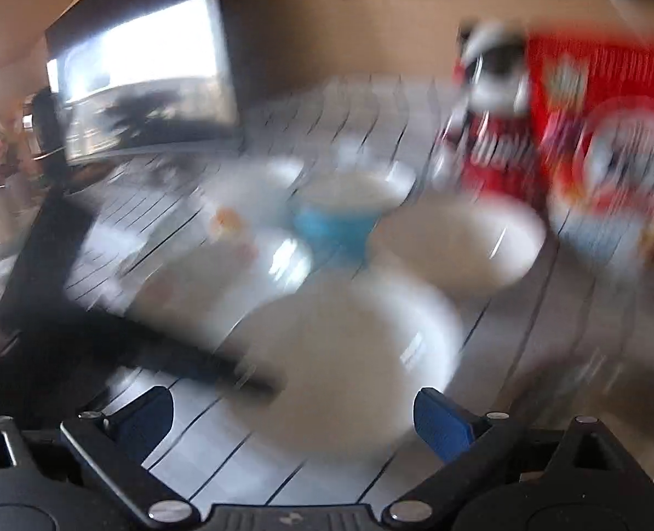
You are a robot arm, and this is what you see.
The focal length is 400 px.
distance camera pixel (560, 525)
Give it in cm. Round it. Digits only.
5

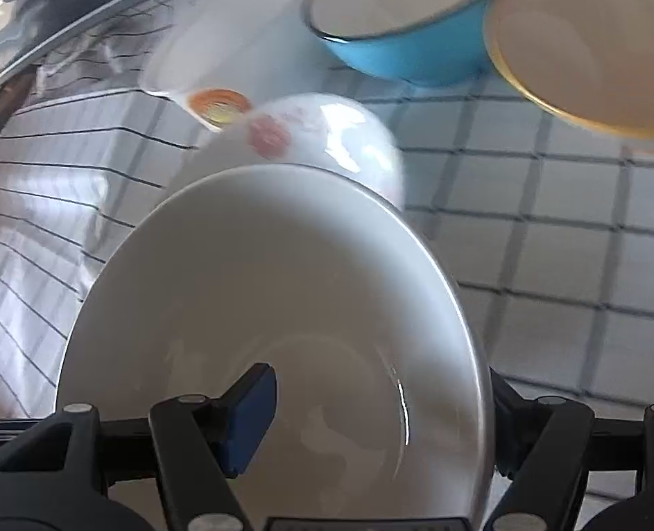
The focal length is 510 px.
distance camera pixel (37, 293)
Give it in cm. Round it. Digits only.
47

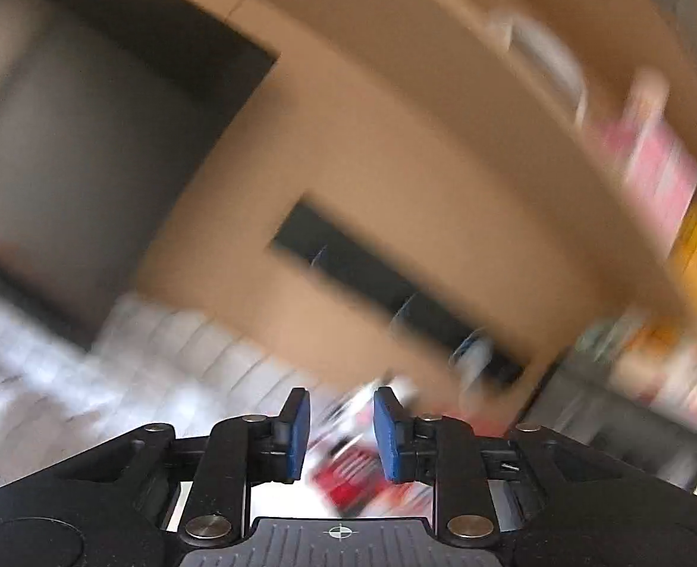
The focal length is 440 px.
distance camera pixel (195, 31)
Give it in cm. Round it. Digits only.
44

